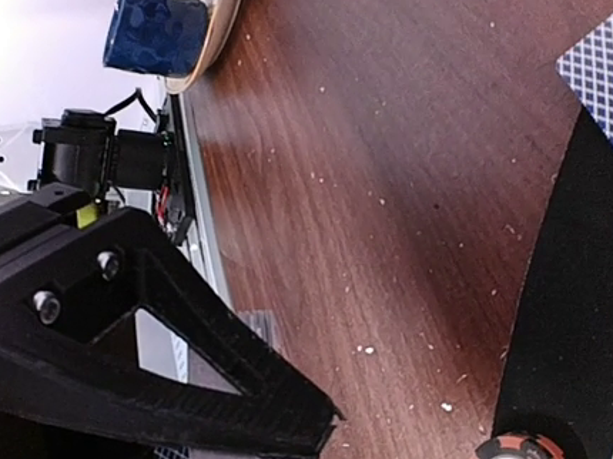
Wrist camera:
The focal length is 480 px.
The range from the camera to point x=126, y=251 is 0.113 m.
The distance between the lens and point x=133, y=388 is 0.083 m.
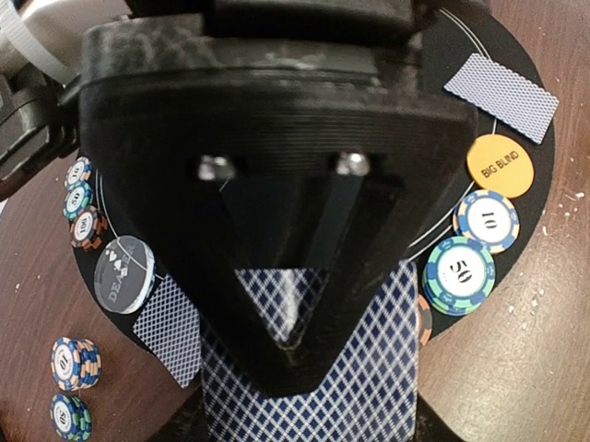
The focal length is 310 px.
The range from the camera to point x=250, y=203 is 0.208 m.
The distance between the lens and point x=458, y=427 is 0.132 m.
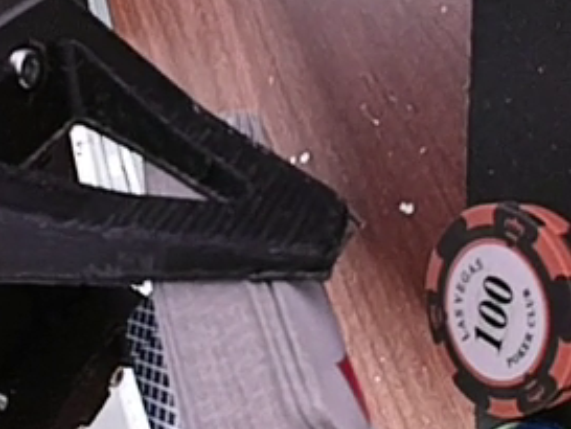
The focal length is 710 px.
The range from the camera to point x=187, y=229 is 0.100 m.
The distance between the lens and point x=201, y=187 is 0.119 m.
